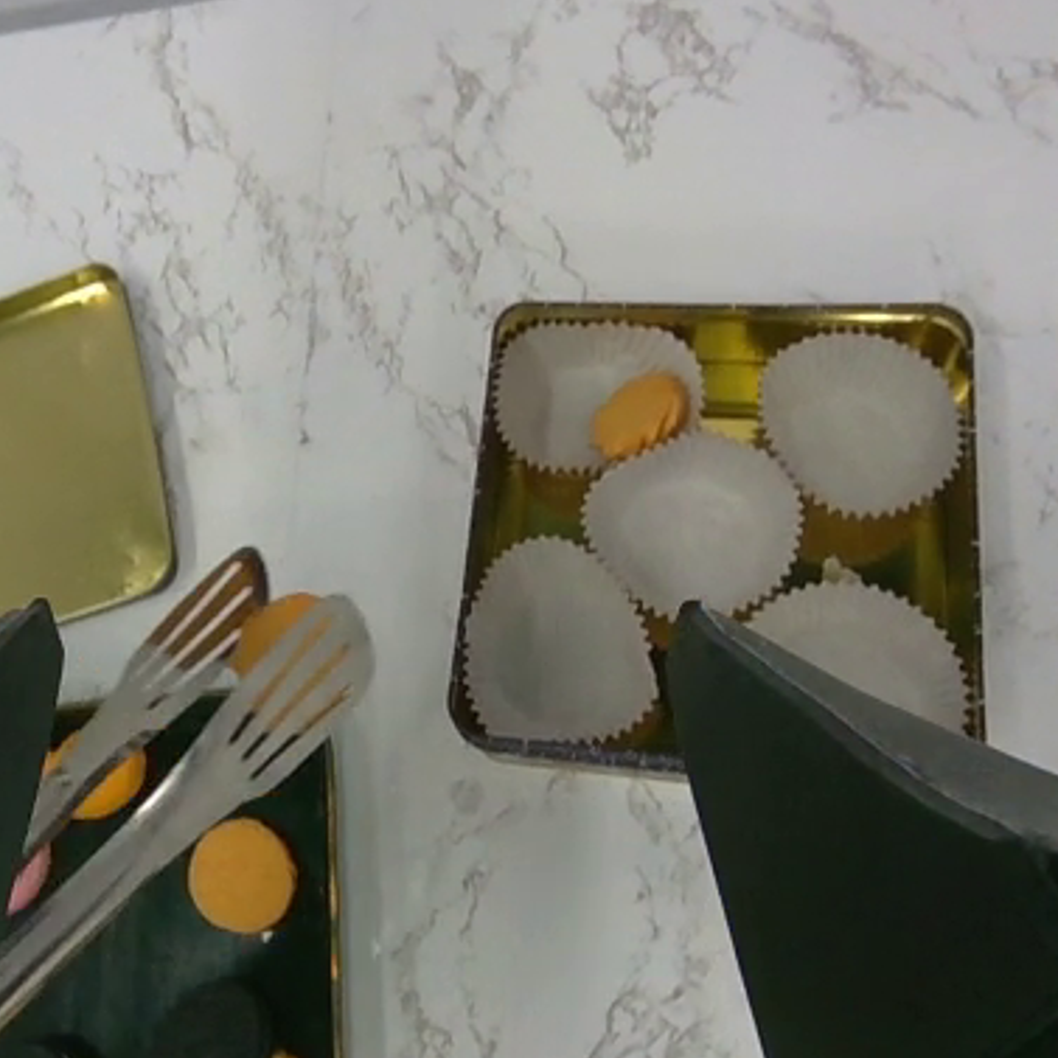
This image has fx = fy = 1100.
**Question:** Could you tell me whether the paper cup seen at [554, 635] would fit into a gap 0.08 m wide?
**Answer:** Yes.

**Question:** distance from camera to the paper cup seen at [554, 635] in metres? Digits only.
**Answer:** 0.404

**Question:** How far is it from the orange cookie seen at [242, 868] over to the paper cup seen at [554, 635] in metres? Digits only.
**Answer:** 0.149

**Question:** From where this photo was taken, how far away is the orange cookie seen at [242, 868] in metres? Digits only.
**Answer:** 0.419

